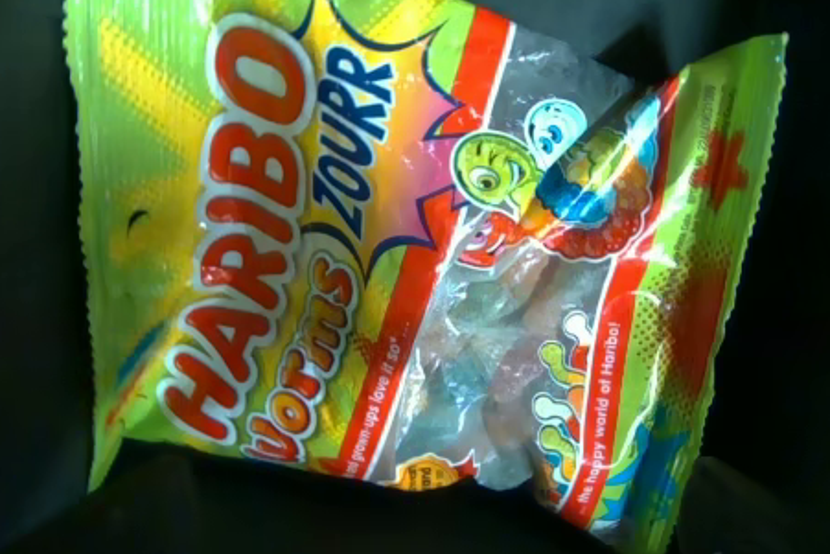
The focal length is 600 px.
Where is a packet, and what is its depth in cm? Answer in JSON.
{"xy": [415, 267], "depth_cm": 13.4}
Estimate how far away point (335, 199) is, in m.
0.134
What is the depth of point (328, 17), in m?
0.121
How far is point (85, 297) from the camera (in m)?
0.127
